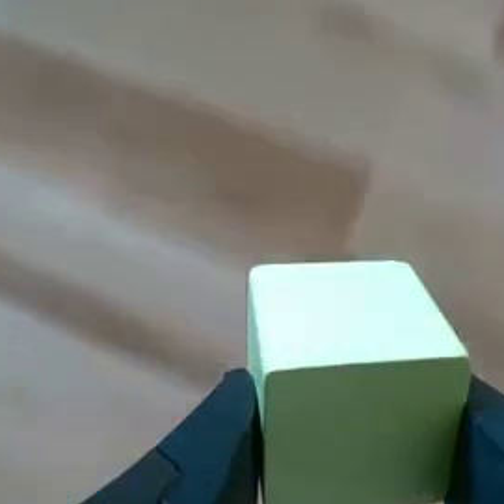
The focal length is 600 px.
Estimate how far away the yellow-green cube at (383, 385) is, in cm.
8.0
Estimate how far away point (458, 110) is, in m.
0.184
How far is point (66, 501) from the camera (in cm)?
21.7
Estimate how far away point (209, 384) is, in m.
0.204
